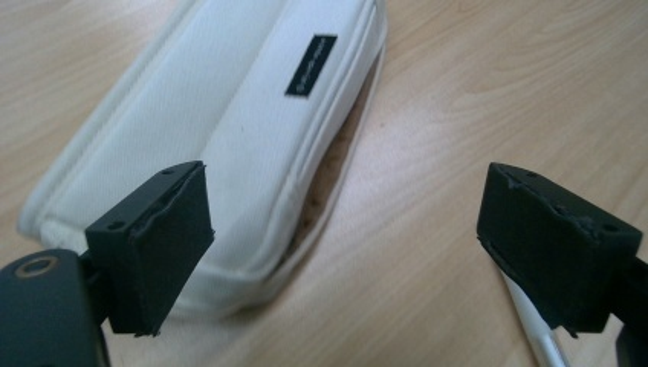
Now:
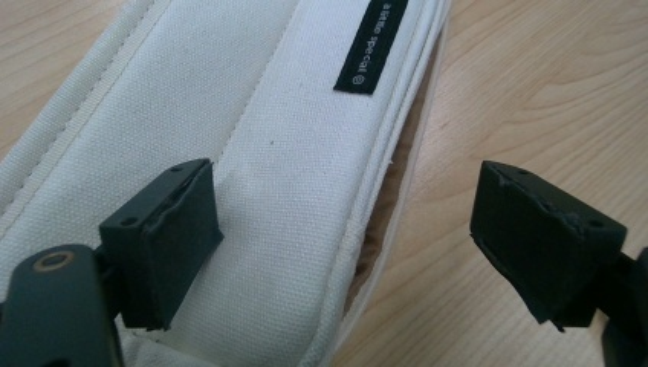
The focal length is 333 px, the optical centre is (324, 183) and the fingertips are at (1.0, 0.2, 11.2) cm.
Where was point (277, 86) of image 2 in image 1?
[248, 93]
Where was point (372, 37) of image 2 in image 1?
[311, 61]
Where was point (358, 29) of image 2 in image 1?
[303, 55]
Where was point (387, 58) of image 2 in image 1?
[319, 74]
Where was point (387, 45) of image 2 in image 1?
[320, 66]
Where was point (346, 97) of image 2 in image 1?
[291, 100]
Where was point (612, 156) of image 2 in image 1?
[513, 145]
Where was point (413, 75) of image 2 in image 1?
[340, 86]
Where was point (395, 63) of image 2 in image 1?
[325, 77]
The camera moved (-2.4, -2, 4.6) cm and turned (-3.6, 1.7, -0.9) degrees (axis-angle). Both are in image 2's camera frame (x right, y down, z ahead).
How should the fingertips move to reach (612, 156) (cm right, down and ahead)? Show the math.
Same point in image 1: (513, 145)
Lens distortion: small
Without the rotation = (513, 145) rotated by (3.6, -1.7, 0.9) degrees = (502, 127)
Disparity in x = 502 - 612 = -110 px
Pixels from centre = 502 - 324 = 178 px
Depth = (focal length * move right - pixels from centre * move ahead) / disparity = (333 * (-2.4) - 178 * 4.6) / (-110) = (-799.2 - 818.8) / (-110) = -1618 / (-110) = 14.7 cm
Right of the camera ≈ 12.9 cm
Down from the camera ≈ -1.2 cm
Offset = (right, down, depth) - fingertips = (12.9, -1.2, 14.7) - (1.0, 0.2, 11.2) = (11.9, -1.4, 3.5) cm
Would the fingertips close on that exact spot? no
